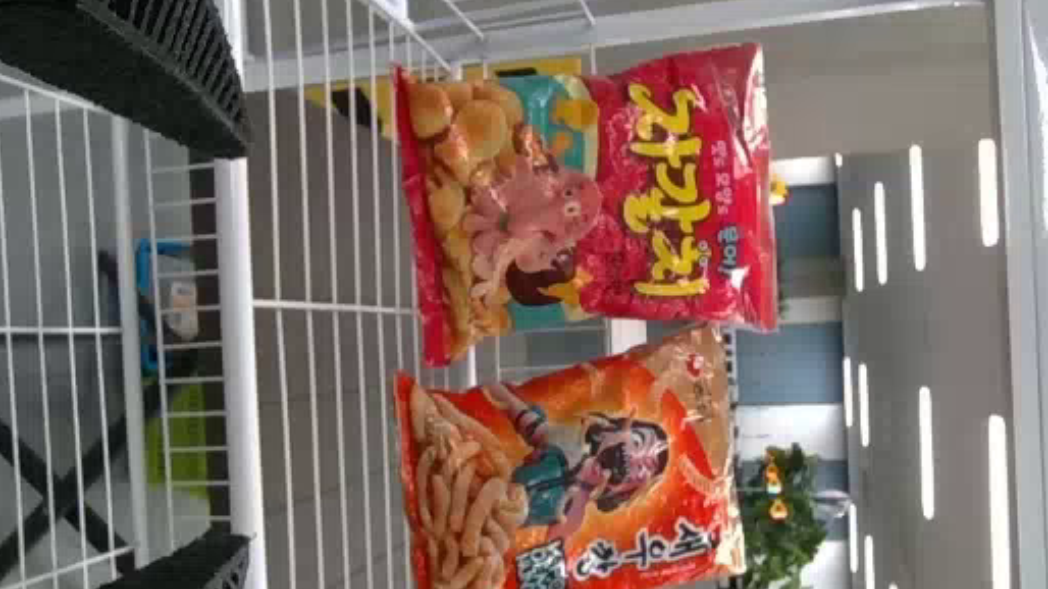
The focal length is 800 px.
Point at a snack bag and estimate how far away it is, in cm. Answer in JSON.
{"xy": [571, 198], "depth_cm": 45.0}
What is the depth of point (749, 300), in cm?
48.1
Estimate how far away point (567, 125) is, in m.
0.446
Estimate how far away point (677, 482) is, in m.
0.475
